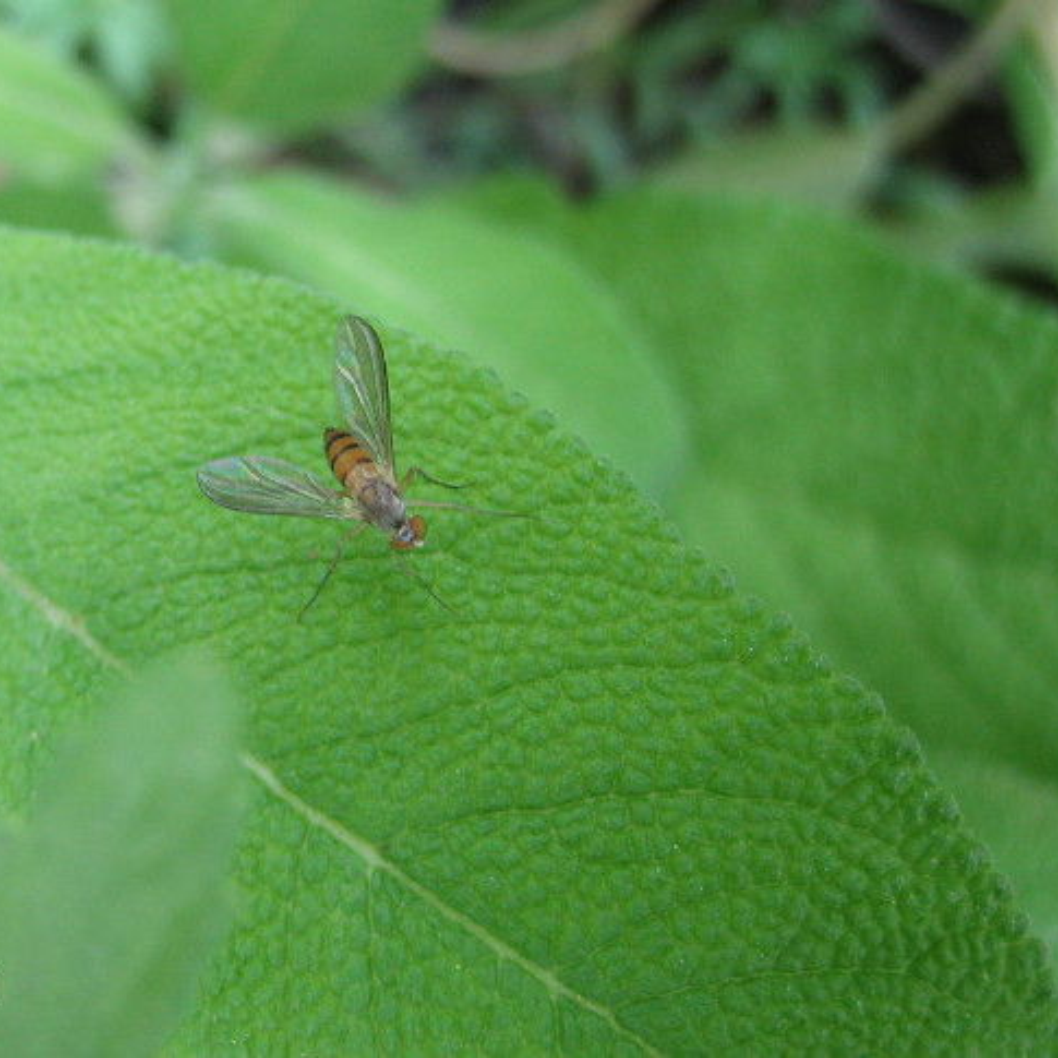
Q1. Before I do anything, I need to know how wide the fly located at (x=345, y=461) is. (in m) No need to be exact.
A1. My estimate is 0.01 metres.

Q2. What is the distance between the camera and the fly located at (x=345, y=461)? (in m) No need to be exact.
A2. 0.07 metres.

